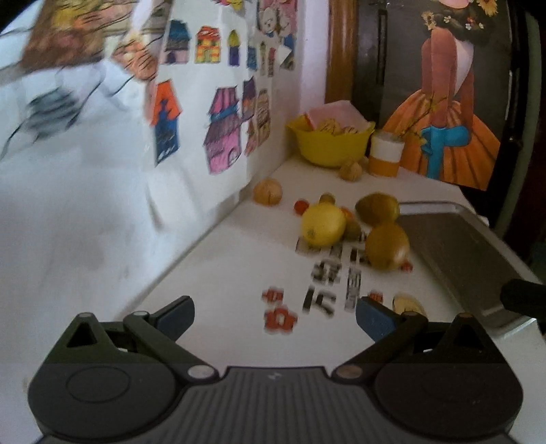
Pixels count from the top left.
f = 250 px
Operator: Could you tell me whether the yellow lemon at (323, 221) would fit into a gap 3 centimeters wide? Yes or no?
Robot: no
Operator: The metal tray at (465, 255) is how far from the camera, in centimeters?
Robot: Its depth is about 30.6 centimeters.
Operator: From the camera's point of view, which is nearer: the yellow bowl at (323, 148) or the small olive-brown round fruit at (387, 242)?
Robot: The closer one is the small olive-brown round fruit.
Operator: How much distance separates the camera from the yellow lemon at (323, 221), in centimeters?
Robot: Roughly 29.6 centimeters.
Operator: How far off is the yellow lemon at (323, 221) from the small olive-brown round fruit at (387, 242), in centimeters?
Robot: Approximately 8.0 centimeters.
